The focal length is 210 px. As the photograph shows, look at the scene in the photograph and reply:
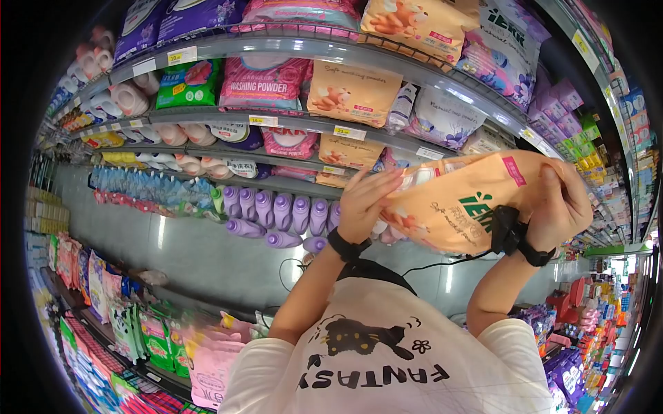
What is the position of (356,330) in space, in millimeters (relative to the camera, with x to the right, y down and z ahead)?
(5, 146, 245)

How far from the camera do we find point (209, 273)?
4.050 feet

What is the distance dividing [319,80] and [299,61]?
130 millimetres

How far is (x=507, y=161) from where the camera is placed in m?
0.16

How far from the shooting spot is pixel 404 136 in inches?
24.37

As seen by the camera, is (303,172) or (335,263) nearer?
(335,263)

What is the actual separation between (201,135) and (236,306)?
1.18 meters

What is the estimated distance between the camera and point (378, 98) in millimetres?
460

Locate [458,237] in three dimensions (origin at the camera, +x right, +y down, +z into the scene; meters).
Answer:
(0.161, 0.031, 0.292)

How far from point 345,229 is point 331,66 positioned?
384 millimetres

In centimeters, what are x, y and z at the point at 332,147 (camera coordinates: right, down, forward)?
(-7.5, -26.5, 78.2)

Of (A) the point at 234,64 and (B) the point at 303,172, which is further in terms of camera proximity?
(B) the point at 303,172

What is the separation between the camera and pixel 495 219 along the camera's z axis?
0.22m

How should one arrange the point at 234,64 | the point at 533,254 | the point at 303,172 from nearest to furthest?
the point at 533,254 → the point at 234,64 → the point at 303,172

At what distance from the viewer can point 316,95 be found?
18.54 inches

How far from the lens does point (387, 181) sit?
290 millimetres

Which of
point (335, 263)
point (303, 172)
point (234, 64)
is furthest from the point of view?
point (303, 172)

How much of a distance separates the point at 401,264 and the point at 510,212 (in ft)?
4.47

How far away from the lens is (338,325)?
0.26 metres

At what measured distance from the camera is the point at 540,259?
0.18 m

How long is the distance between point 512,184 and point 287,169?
1.14 metres

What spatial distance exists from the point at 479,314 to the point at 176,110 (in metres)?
1.03

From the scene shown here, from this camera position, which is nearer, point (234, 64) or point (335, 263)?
point (335, 263)
